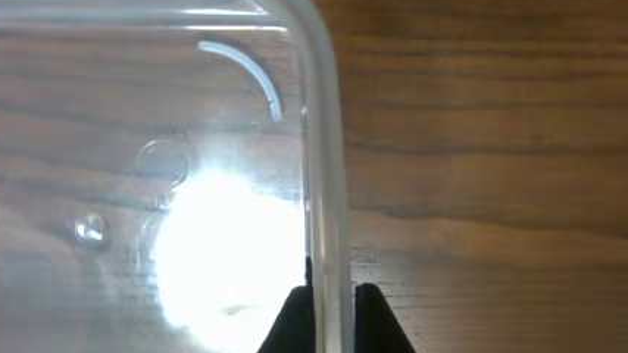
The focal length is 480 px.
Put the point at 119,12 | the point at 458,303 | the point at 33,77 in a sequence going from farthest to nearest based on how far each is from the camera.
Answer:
the point at 458,303
the point at 33,77
the point at 119,12

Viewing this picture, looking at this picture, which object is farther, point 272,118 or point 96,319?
point 96,319

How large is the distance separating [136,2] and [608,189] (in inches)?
7.10

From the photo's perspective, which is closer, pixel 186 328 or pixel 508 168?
pixel 508 168

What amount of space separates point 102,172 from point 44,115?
29 mm

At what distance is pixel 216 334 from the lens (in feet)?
0.675

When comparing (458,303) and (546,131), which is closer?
(546,131)

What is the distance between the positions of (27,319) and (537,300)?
0.700ft

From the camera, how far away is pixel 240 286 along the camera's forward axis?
198 mm

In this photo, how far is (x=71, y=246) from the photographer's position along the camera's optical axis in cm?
19.6

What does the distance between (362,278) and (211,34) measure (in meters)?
0.109

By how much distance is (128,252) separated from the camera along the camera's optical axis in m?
0.196

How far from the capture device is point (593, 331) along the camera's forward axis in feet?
0.644

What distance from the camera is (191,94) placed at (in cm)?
16.6

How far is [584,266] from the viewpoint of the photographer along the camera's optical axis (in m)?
0.187

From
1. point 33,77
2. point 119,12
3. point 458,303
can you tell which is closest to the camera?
point 119,12

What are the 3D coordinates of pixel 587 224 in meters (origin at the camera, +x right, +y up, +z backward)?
(0.106, -0.018, -0.182)

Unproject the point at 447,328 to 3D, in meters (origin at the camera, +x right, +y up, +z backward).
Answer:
(0.056, -0.063, -0.199)

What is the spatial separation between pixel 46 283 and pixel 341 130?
138mm

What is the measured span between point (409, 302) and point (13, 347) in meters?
0.171

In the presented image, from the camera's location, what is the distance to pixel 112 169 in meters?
0.185

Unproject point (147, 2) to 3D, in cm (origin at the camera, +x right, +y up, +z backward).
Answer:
(-5.2, 5.5, -14.9)

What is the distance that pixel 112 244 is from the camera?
19.5 cm
